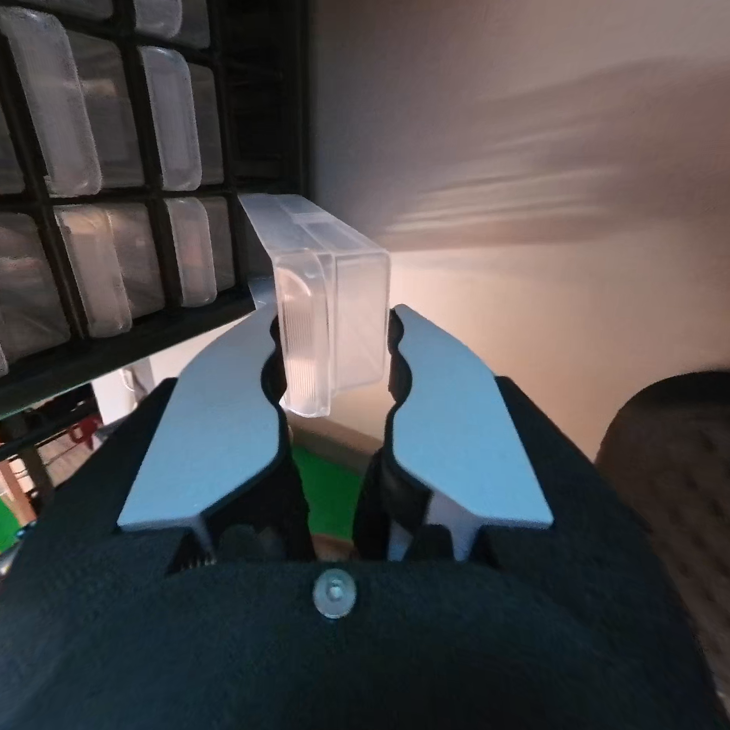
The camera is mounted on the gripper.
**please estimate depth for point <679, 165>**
It's about 15.8 cm away.

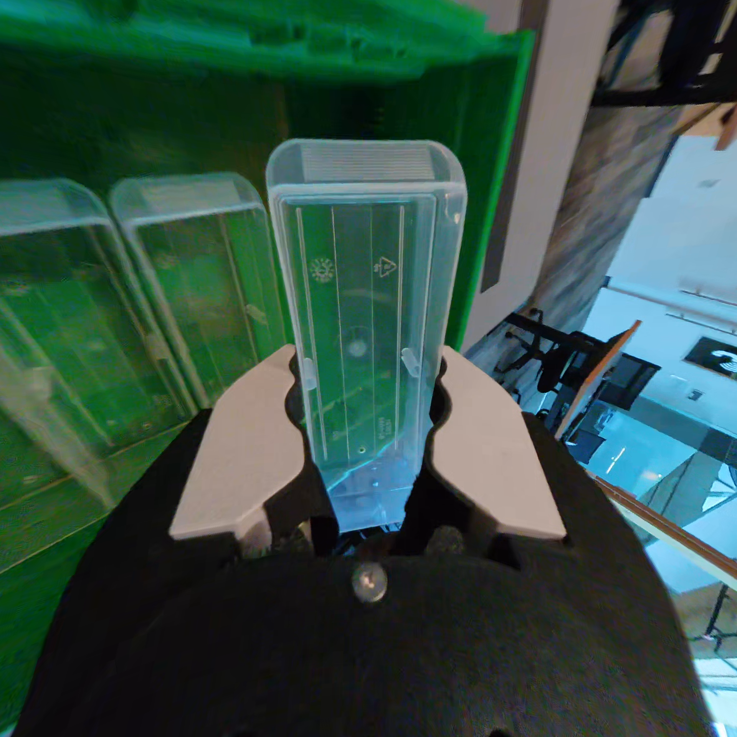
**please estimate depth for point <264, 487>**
It's about 6.9 cm away.

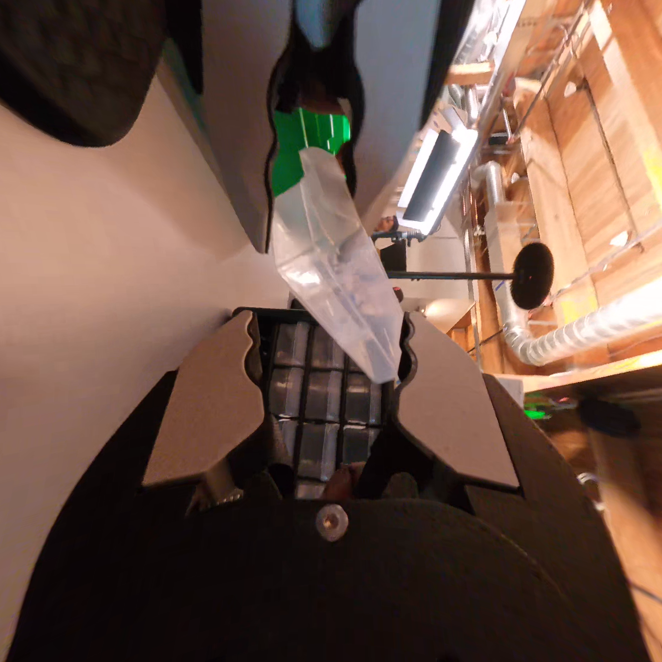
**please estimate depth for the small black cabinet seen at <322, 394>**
It's about 32.4 cm away.

